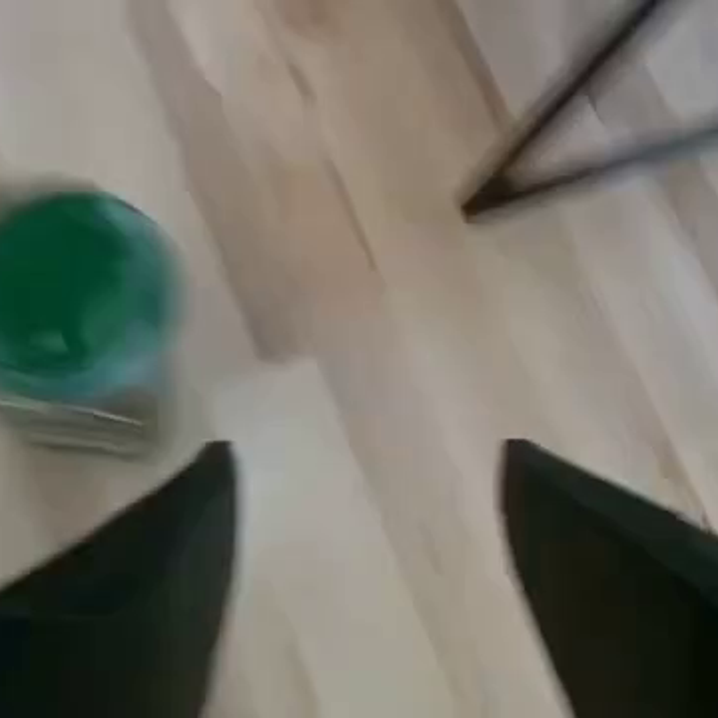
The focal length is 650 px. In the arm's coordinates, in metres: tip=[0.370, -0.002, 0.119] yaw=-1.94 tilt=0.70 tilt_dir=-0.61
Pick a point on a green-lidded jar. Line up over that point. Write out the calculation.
Green-lidded jar: at (62, 318)
Going straight down, the gripper lands at: (272, 523)
Error right in the picture: about -0.056 m
Error up in the picture: about 0.030 m
Picture right, in the arm's axes = (cos(yaw), sin(yaw)) = (cos(-1.94), sin(-1.94)) = (-0.361, -0.933)
Picture up, in the arm's axes = (-sin(yaw), cos(yaw)) = (0.933, -0.361)
Move = error right * picture right + error up * picture up = -0.056 * (-0.361, -0.933) + 0.030 * (0.933, -0.361) = (0.048, 0.041) m
New position = tip + move = (0.370, -0.002) + (0.048, 0.041) = (0.418, 0.039) m
Distance to move = sqrt(0.048^2 + 0.041^2) = 0.063 m
Lined up to begin with (within 0.02 m)? 0.063 >= 0.02, so no
